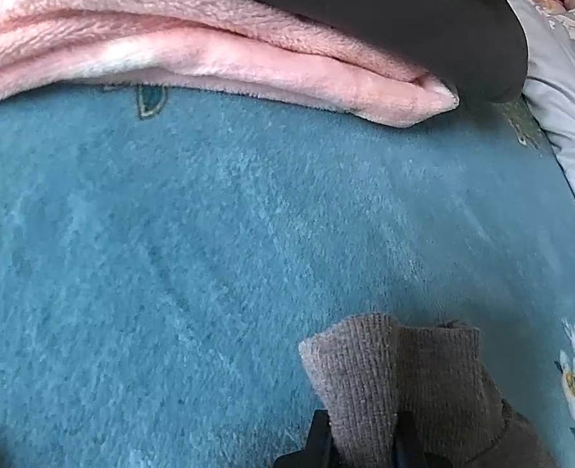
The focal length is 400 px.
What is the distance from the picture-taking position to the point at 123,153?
12.8 centimetres

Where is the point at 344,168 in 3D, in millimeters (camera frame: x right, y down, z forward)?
(26, -31, 182)

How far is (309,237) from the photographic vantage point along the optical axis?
0.152 meters

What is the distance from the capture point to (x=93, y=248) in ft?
0.355

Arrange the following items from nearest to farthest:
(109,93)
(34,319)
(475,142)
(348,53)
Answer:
(34,319) < (109,93) < (348,53) < (475,142)

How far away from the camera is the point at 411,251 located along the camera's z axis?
182 mm

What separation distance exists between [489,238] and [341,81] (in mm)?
141

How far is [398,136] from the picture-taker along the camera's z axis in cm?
22.5

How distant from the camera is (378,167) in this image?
0.197 meters

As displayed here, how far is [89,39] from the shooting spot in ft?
0.370

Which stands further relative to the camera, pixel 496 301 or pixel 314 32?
pixel 496 301

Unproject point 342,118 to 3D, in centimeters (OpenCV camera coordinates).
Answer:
(2.7, -6.1, 20.2)

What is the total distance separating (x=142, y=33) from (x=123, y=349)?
0.107 metres

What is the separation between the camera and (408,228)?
18.8 centimetres

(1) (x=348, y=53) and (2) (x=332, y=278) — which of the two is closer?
(2) (x=332, y=278)

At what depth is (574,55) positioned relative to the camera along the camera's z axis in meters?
0.541

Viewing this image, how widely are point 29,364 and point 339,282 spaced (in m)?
0.111

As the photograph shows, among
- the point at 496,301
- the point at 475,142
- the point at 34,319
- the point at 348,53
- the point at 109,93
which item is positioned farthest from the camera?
the point at 475,142

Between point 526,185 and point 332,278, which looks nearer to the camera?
point 332,278

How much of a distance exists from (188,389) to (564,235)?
15.10 inches

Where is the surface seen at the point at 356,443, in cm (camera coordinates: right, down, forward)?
(1.7, 5.6, 9.4)

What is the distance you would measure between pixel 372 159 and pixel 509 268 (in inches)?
4.82

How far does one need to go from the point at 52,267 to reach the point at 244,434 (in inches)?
2.91
